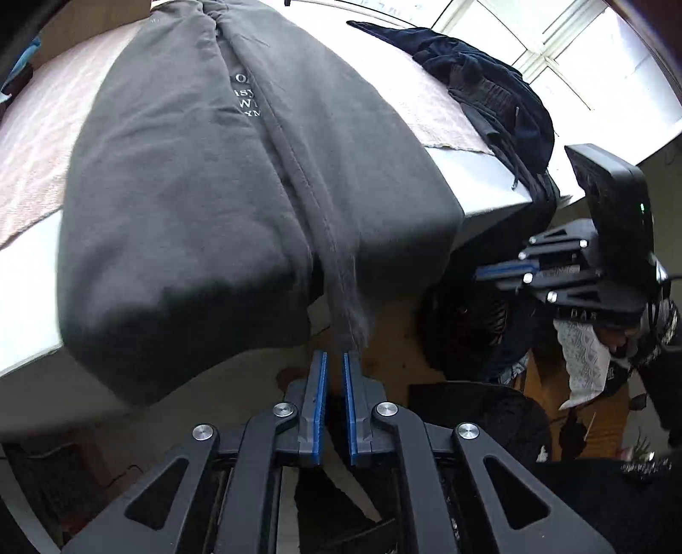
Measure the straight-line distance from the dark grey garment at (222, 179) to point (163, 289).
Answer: 57 mm
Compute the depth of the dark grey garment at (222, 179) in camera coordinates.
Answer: 105 mm
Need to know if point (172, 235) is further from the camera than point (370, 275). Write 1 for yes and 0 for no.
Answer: 0
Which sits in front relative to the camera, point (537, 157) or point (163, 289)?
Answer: point (163, 289)
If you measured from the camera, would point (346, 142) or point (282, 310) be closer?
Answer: point (282, 310)
